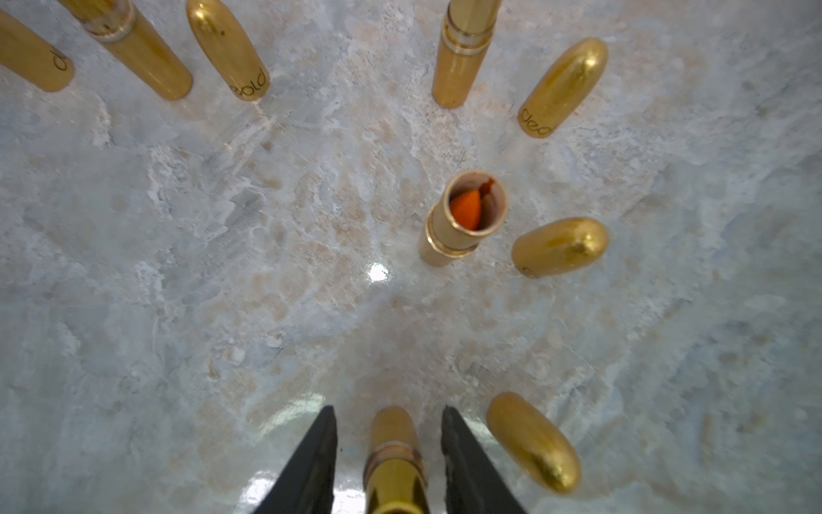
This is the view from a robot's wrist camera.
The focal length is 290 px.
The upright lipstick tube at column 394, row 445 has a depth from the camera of 3 inches.
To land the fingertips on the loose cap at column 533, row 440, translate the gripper 2 inches right, 0 inches down and 0 inches back.
